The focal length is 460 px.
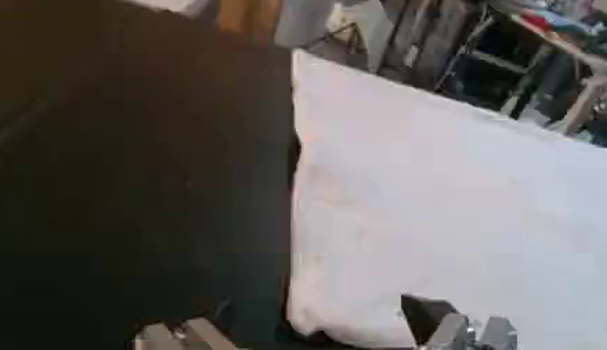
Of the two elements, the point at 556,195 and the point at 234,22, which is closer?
the point at 556,195

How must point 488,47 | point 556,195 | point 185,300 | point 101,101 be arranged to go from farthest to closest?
point 488,47, point 556,195, point 101,101, point 185,300

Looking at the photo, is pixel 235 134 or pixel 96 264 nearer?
pixel 96 264

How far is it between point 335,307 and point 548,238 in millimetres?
263

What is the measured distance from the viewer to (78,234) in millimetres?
271

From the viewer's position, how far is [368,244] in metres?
0.340

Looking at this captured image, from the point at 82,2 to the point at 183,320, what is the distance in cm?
51.4

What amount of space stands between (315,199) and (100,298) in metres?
0.184

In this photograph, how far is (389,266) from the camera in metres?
0.324

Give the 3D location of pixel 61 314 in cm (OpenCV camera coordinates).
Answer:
(-12.1, 7.0, 22.2)

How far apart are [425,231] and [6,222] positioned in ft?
0.980

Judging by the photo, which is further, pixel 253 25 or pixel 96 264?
pixel 253 25

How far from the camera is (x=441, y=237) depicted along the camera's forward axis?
0.377m

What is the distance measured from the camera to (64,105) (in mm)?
385

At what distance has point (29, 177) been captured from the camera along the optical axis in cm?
30.0

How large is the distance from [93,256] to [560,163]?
588mm

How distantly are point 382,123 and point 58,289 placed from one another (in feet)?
1.323

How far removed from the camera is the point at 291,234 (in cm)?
32.7

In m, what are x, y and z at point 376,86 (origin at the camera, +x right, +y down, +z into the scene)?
(0.103, -0.123, 0.650)

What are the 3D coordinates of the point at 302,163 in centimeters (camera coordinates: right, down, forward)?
(-0.1, -0.9, 41.6)

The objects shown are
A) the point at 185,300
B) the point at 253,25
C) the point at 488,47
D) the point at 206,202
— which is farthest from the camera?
the point at 488,47

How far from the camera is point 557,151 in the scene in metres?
0.643

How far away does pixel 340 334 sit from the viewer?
0.259 meters
